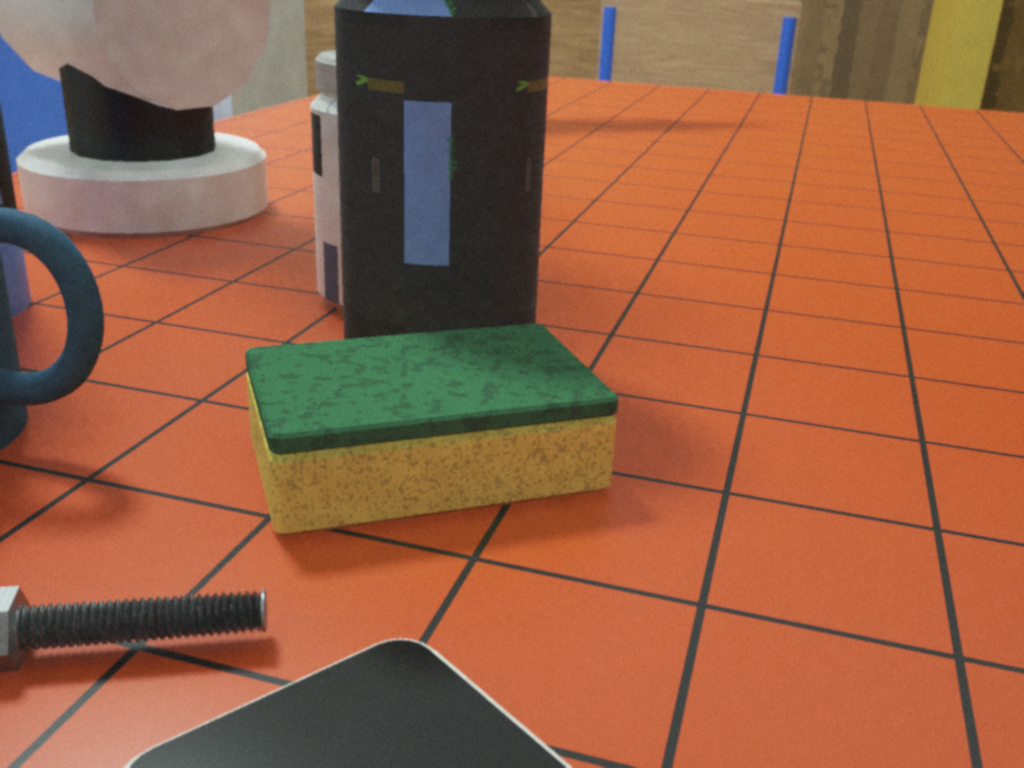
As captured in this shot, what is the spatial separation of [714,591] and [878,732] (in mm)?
55

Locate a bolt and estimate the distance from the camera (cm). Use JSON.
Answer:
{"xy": [121, 621], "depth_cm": 21.8}

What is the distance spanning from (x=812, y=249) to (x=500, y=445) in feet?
1.110

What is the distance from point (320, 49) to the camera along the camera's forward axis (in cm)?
344.1

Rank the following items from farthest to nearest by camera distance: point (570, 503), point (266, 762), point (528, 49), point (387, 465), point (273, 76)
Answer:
1. point (273, 76)
2. point (528, 49)
3. point (570, 503)
4. point (387, 465)
5. point (266, 762)

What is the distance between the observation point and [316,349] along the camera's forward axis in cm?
31.0

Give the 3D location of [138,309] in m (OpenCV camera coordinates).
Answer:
(-0.158, -0.032, 0.426)

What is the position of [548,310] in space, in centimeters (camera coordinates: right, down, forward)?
(1.6, -3.3, 44.5)

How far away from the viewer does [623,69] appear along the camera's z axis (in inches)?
87.35

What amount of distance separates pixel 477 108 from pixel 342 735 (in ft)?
0.665

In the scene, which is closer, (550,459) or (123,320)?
(550,459)

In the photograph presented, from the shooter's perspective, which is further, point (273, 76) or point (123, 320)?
point (273, 76)

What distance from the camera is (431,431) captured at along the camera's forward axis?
10.61 inches

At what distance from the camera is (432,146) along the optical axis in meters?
0.323

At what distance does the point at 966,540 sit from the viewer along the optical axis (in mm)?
281

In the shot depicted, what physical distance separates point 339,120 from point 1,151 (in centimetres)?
15.2

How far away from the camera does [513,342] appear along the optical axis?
0.322 meters

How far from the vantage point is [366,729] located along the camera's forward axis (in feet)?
0.633
